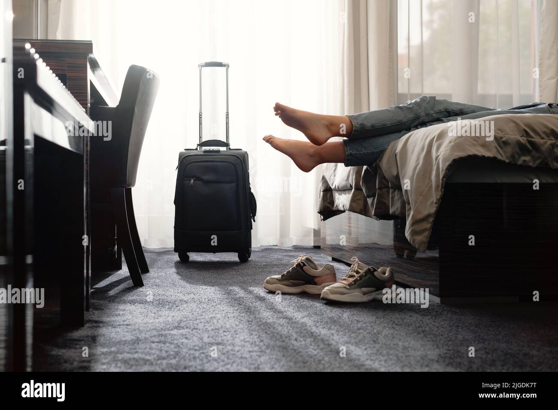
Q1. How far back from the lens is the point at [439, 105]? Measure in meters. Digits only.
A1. 2.86

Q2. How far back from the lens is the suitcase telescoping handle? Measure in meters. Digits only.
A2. 3.99

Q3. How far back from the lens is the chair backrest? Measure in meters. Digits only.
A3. 2.92

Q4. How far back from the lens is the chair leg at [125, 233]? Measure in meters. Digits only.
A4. 2.86

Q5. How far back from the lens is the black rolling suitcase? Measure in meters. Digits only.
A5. 3.45

